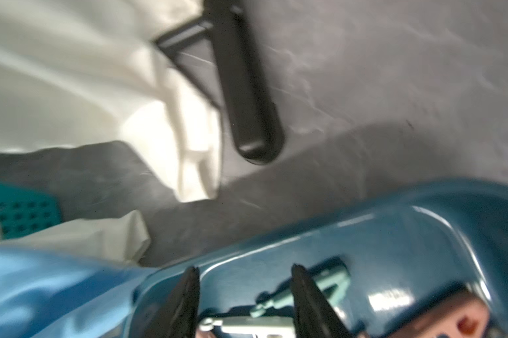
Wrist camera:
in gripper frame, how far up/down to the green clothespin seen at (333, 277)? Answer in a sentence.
It's 0.059 m down.
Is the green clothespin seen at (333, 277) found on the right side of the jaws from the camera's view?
Yes.
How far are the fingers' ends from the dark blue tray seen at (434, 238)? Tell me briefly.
0.140 m away.
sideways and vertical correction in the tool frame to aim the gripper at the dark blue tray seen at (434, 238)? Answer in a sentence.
Move the gripper 0.129 m right and 0.027 m down.
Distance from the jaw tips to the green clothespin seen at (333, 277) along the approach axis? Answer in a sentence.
That'd be 0.044 m.
